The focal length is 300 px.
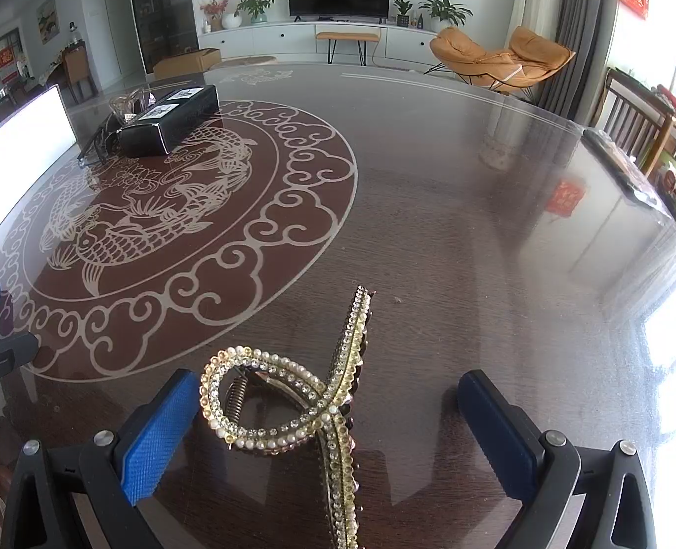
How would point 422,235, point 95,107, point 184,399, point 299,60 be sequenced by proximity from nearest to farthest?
point 184,399, point 422,235, point 95,107, point 299,60

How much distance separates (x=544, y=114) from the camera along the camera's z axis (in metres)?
0.43

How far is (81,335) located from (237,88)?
17.43 inches

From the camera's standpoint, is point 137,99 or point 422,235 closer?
point 422,235

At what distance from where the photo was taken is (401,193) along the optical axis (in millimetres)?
240

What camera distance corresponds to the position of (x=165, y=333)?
0.16 metres

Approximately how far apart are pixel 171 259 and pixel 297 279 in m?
0.10

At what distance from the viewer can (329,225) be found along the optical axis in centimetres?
21.5

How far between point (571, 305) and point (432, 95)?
0.38 meters

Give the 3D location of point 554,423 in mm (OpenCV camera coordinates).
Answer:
(128, 84, 128)

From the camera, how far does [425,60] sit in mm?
1896

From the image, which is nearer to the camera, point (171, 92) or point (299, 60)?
point (171, 92)

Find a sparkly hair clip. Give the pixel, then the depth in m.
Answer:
[313,400], 0.109 m

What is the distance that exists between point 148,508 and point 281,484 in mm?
76

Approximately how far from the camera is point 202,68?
1962 mm

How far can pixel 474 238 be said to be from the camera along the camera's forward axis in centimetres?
21.2

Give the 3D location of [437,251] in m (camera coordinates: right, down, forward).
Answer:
(0.069, -0.017, 0.202)

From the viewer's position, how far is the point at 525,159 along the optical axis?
301mm
